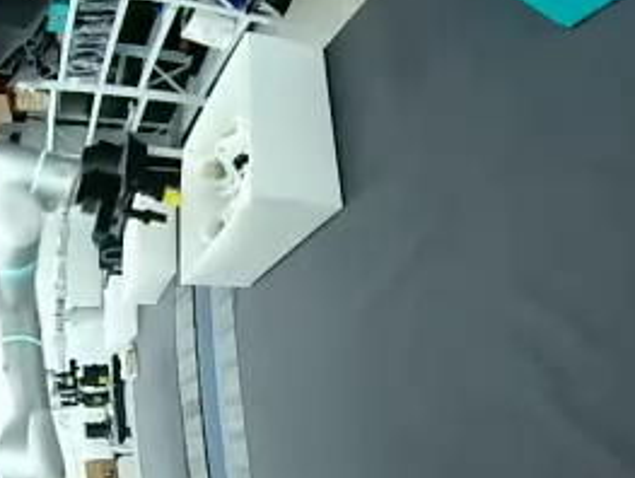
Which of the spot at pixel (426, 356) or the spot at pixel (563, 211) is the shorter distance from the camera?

spot at pixel (563, 211)

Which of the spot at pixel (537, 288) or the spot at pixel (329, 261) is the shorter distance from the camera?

spot at pixel (537, 288)

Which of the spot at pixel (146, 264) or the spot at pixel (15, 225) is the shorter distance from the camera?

spot at pixel (15, 225)

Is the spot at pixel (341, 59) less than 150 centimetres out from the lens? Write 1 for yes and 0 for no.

1

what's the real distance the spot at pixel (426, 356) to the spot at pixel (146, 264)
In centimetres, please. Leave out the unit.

139

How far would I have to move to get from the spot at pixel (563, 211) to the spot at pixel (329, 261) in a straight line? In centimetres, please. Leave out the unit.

40

